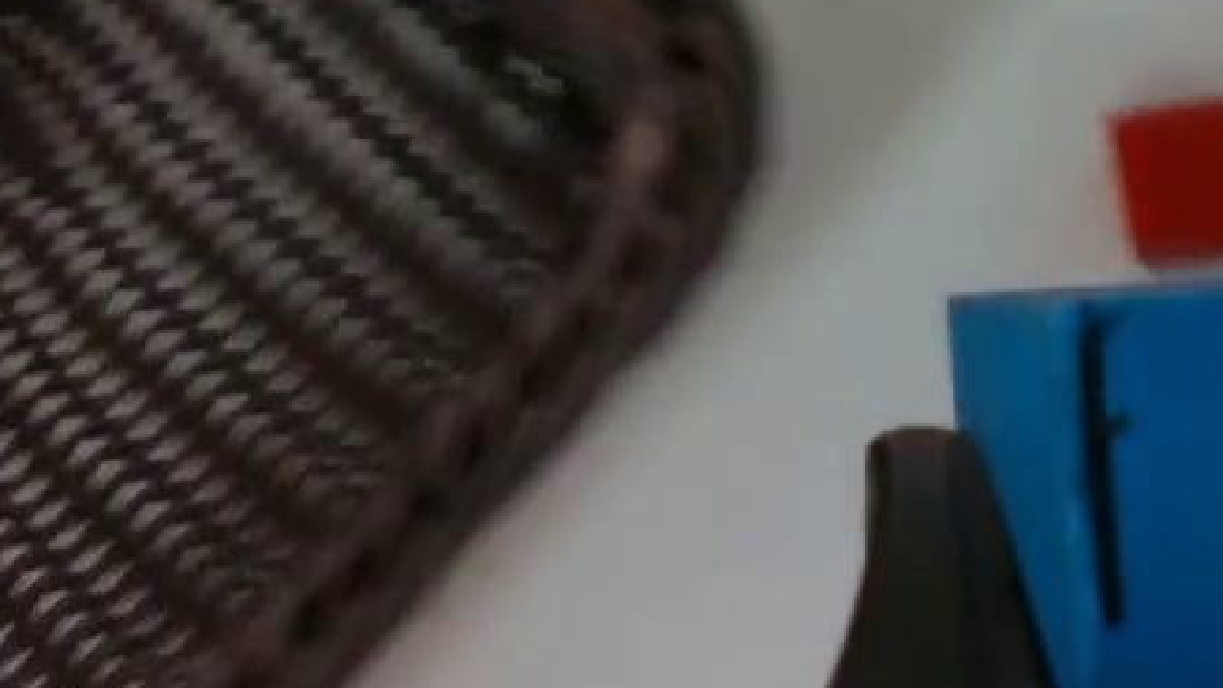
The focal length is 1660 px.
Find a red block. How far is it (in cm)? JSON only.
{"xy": [1183, 159], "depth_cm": 38.1}
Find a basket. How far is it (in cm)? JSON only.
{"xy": [296, 99], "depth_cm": 45.6}
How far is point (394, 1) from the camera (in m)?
0.457
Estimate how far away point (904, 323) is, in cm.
40.3
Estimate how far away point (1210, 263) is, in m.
0.389
